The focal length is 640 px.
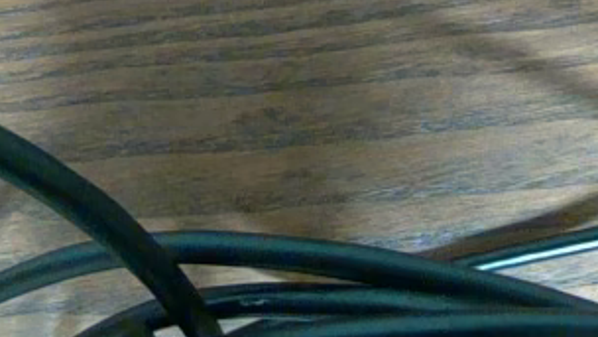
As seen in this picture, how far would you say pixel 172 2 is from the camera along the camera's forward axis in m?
0.128

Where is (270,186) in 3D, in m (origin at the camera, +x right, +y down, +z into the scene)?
(-0.006, 0.003, 0.131)

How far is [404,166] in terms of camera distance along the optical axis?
0.132m

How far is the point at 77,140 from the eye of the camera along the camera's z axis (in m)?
0.130

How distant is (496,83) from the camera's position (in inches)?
5.13

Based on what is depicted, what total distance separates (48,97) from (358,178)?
6.6 cm

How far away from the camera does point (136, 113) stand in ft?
0.425

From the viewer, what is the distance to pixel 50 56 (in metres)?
0.128

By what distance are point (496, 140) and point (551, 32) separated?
0.024 metres

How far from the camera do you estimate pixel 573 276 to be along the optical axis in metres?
0.134

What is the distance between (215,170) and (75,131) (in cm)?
3.0

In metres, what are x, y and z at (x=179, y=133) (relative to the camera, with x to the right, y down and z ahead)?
(-0.025, -0.007, 0.130)

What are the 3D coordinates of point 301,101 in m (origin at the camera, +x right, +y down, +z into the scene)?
(0.000, -0.014, 0.130)

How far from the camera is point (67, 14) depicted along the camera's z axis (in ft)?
0.418

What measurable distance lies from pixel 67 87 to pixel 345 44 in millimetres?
58

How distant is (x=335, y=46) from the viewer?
0.423 feet

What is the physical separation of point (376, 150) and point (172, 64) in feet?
0.149

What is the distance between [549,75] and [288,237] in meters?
0.062
